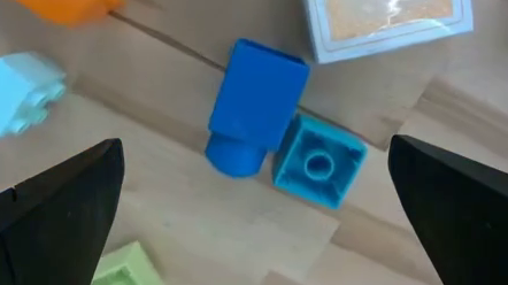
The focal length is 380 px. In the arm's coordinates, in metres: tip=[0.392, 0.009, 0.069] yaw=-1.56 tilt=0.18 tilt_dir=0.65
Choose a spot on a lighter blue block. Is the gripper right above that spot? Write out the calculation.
Lighter blue block: pixel (318, 162)
Going straight down, the gripper lands at: (268, 115)
Gap right in the picture: about 0.024 m
Gap up in the picture: about -0.026 m
Picture right, in the arm's axes = (cos(yaw), sin(yaw)) = (cos(-1.56), sin(-1.56)) = (0.011, -1.000)
Picture up, in the arm's axes = (-sin(yaw), cos(yaw)) = (1.000, 0.011)
Move = gap right * picture right + gap up * picture up = 0.024 * (0.011, -1.000) + (-0.026) * (1.000, 0.011) = (-0.026, -0.024) m
Goal = tip + move = (0.392, 0.009) + (-0.026, -0.024) = (0.366, -0.015) m
Distance to move = sqrt((-0.026)^2 + (-0.024)^2) = 0.035 m
Lined up (within 0.02 m)? 0.035 >= 0.02, so no
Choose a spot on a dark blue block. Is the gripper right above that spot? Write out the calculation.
Dark blue block: pixel (255, 102)
Going straight down, the gripper lands at: (268, 115)
Gap right in the picture: about -0.005 m
Gap up in the picture: about 0.005 m
Picture right, in the arm's axes = (cos(yaw), sin(yaw)) = (cos(-1.56), sin(-1.56)) = (0.011, -1.000)
Picture up, in the arm's axes = (-sin(yaw), cos(yaw)) = (1.000, 0.011)
Move = gap right * picture right + gap up * picture up = -0.005 * (0.011, -1.000) + 0.005 * (1.000, 0.011) = (0.005, 0.005) m
Goal = tip + move = (0.392, 0.009) + (0.005, 0.005) = (0.397, 0.014) m
Distance to move = sqrt(0.005^2 + 0.005^2) = 0.007 m
Lined up (within 0.02 m)? 0.007 < 0.02, so yes
